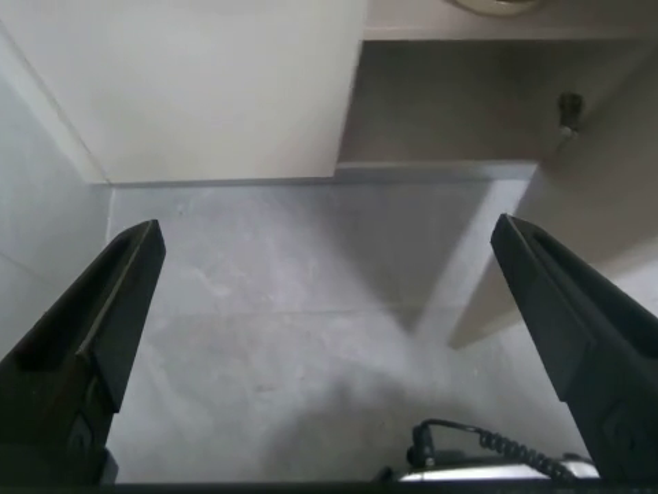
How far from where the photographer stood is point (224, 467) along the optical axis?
27.72 inches

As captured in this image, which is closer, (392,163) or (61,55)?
(61,55)

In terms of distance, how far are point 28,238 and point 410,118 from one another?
634mm

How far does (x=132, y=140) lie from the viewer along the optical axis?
639mm

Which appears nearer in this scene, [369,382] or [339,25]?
[339,25]

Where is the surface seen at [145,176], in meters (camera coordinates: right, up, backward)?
(-0.306, 0.117, -0.720)

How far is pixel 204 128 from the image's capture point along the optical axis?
2.080 feet

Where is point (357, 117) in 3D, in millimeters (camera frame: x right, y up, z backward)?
(46, 226, -791)

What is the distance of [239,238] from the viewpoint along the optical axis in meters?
0.843

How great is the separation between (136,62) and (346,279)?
499mm

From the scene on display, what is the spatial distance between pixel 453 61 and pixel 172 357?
2.444 ft

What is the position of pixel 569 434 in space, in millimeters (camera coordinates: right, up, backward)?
(407, -319, -775)

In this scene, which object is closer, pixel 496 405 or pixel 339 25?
pixel 339 25

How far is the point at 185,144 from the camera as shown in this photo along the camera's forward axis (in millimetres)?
661

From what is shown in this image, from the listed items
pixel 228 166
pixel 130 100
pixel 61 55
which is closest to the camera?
pixel 61 55

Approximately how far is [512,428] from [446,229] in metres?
0.374

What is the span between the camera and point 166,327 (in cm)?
77.1

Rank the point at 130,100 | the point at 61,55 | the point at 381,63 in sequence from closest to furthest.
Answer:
the point at 61,55
the point at 130,100
the point at 381,63

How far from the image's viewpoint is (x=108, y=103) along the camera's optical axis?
566mm

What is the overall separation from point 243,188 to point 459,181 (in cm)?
44.2

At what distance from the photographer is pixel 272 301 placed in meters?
0.806

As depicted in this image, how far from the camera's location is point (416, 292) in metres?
0.837

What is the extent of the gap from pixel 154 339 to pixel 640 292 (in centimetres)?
93.0
